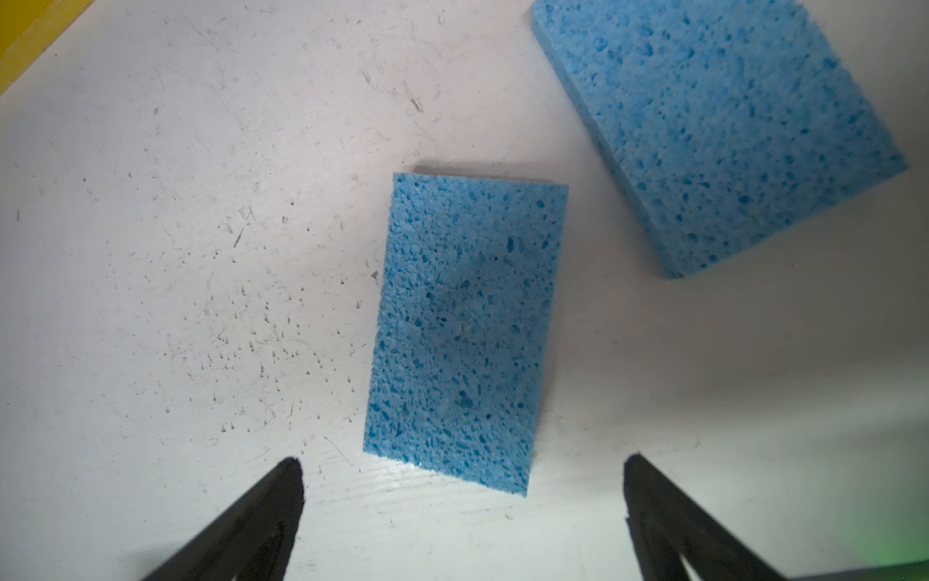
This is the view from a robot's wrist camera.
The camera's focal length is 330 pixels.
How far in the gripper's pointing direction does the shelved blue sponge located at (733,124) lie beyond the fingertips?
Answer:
Still 7.0 cm.
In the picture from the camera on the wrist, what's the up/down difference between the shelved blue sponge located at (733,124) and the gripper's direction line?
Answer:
That's 8.3 cm up, gripper frame.
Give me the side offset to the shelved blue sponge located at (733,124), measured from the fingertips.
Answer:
10.1 cm to the right to line up with the shelved blue sponge located at (733,124).
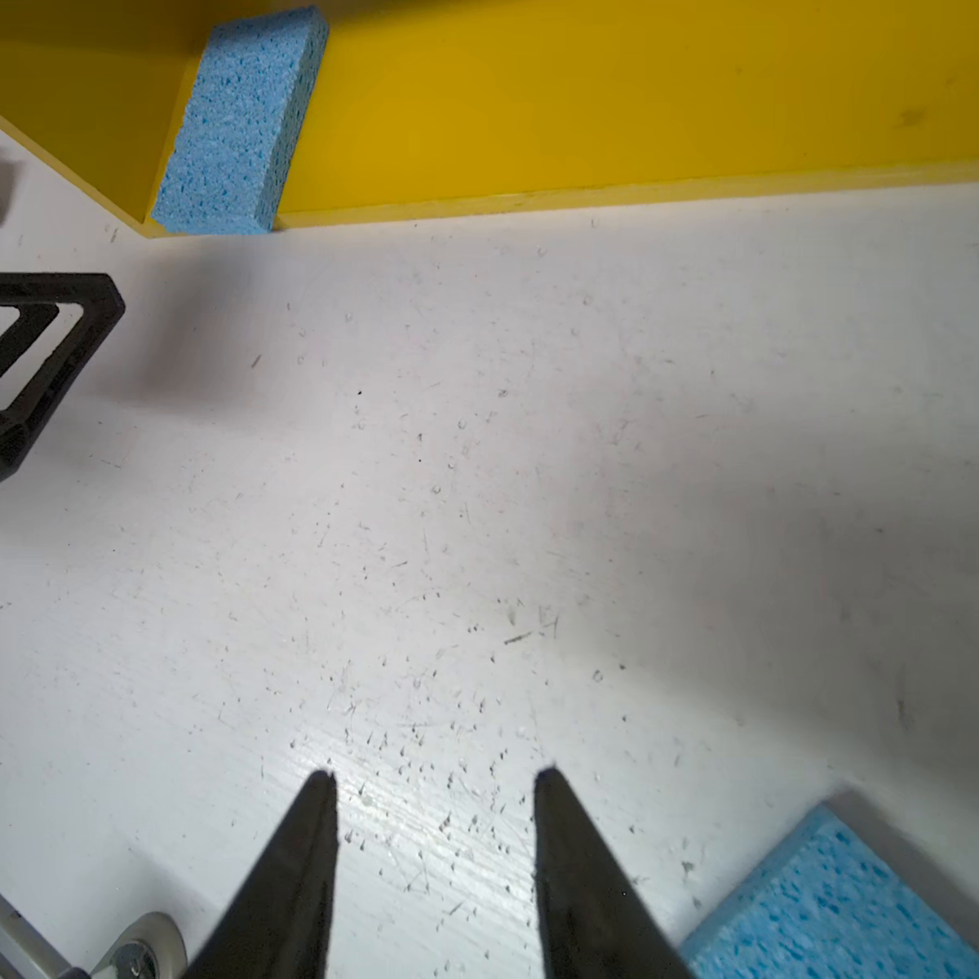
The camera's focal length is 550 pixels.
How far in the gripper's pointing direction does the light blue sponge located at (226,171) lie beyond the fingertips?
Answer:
Still 27.0 cm.
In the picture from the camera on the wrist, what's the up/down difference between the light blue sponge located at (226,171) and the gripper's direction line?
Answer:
That's 9.3 cm up, gripper frame.
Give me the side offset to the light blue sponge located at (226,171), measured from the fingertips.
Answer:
10.7 cm to the left to line up with the light blue sponge located at (226,171).
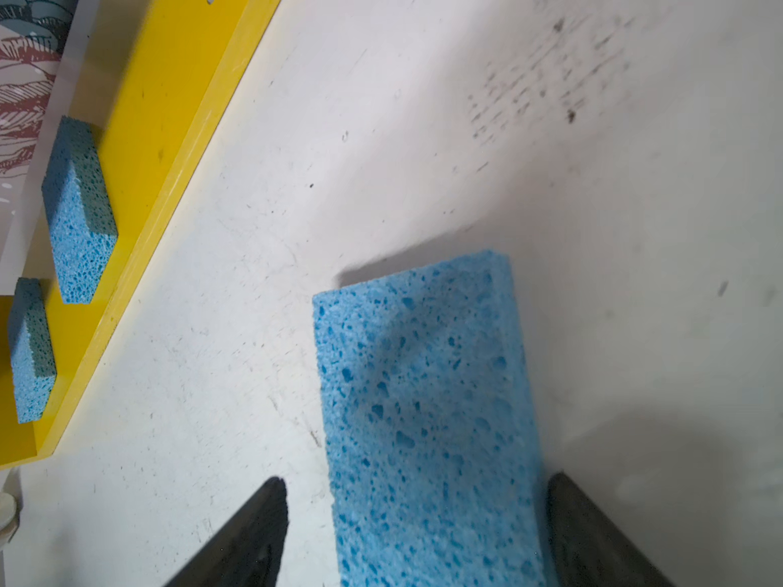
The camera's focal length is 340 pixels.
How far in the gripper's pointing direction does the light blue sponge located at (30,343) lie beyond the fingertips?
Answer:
Still 21.1 cm.
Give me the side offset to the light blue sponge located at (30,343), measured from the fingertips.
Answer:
36.3 cm to the left to line up with the light blue sponge located at (30,343).
